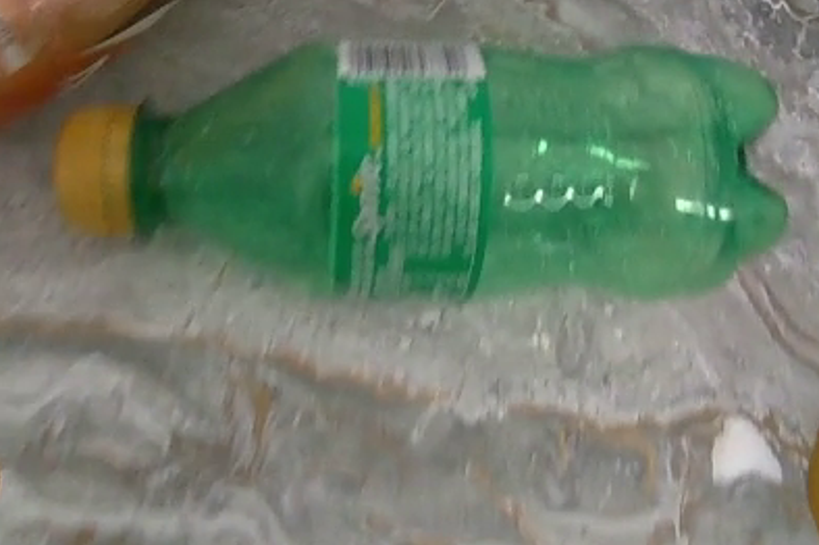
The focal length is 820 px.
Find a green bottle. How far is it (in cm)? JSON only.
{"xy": [364, 169], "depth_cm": 16.2}
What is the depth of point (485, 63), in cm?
17.5
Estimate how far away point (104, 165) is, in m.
0.18
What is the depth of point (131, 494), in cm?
18.9
